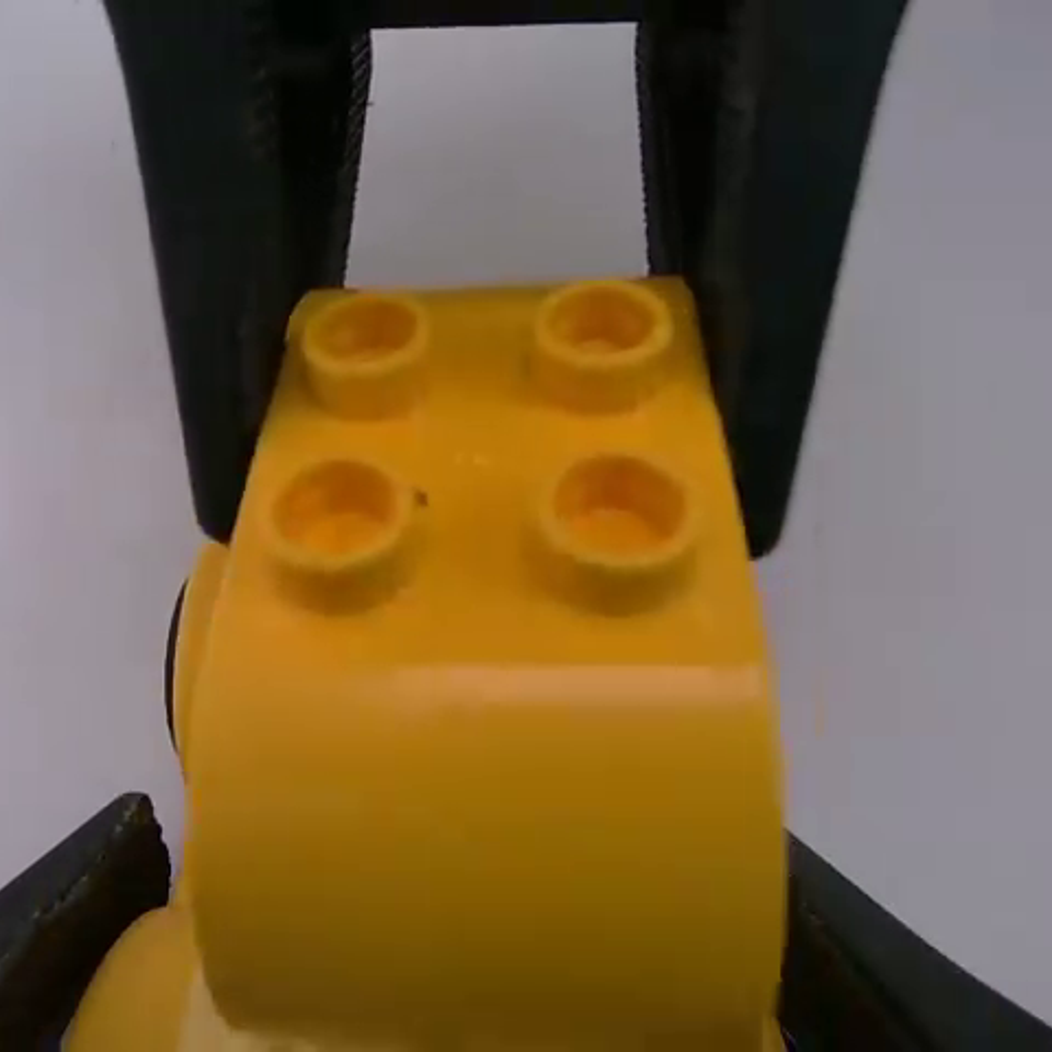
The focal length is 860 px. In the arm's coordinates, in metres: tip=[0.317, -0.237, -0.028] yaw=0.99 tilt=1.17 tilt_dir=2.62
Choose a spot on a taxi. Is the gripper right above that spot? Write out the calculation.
Taxi: pixel (492, 842)
Spot straight below the gripper: (417, 844)
Offset right in the image ≈ 0.012 m
Offset up in the image ≈ -0.018 m
Image right, in the arm's axes = (cos(yaw), sin(yaw)) = (cos(0.99), sin(0.99)) = (0.549, 0.836)
Image up, in the arm's axes = (-sin(yaw), cos(yaw)) = (-0.836, 0.549)
Move = offset right × image right + offset up × image up = 0.012 × (0.549, 0.836) + (-0.018) × (-0.836, 0.549) = (0.022, 0.000) m
Goal = tip + move = (0.317, -0.237) + (0.022, 0.000) = (0.339, -0.237) m
Distance to move = √(0.022² + 0.000²) = 0.022 m
Lined up (within 0.02 m)? 0.022 ≥ 0.02, so no
